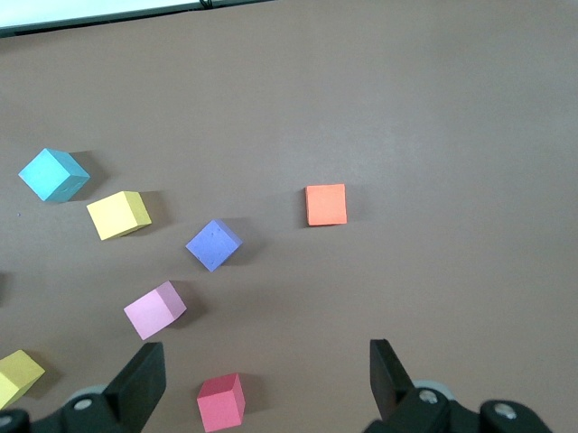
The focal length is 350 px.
The orange block seen at [326, 198] lies ahead of the gripper tips, along the gripper axis, by 38.6 centimetres.
With respect to the gripper tips, the lateral displacement of the orange block seen at [326, 198] is 6.9 centimetres to the right.
Right now, the pink block seen at [153, 311] is 44.6 centimetres from the gripper tips.
For pointing at the orange block seen at [326, 198], the required shift in the wrist image is up.
